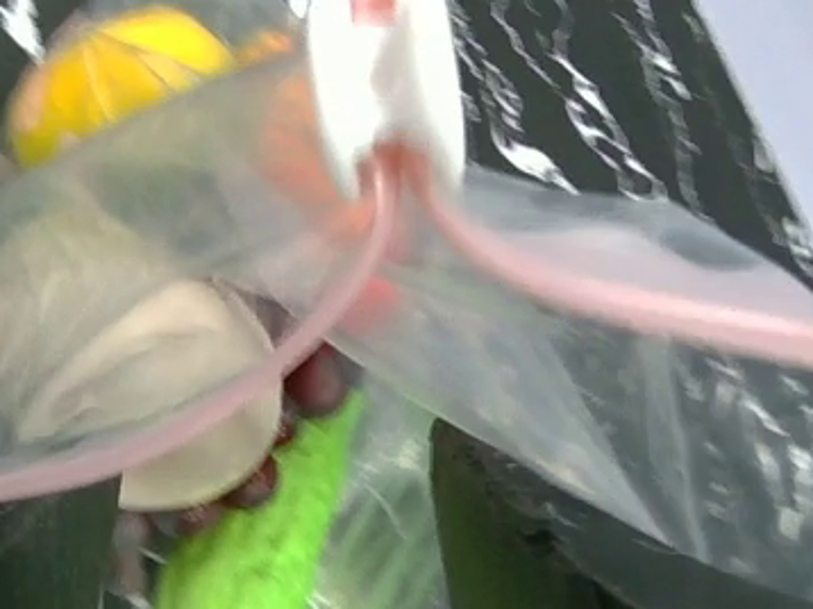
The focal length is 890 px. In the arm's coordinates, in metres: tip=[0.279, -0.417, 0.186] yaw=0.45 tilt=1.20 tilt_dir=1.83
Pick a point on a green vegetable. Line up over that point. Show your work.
Green vegetable: at (232, 591)
Going straight down, the gripper lands at: (56, 512)
Offset right in the image ≈ 0.040 m
Offset up in the image ≈ -0.026 m
Image right, in the arm's axes = (cos(yaw), sin(yaw)) = (cos(0.45), sin(0.45)) = (0.900, 0.435)
Image up, in the arm's axes = (-sin(yaw), cos(yaw)) = (-0.435, 0.900)
Move = offset right * image right + offset up * image up = 0.040 * (0.900, 0.435) + (-0.026) * (-0.435, 0.900) = (0.047, -0.006) m
Target = tip + move = (0.279, -0.417) + (0.047, -0.006) = (0.326, -0.423) m
Length of the move = sqrt(0.047^2 + (-0.006)^2) = 0.047 m
Already lined up (within 0.02 m)? 0.047 >= 0.02, so no
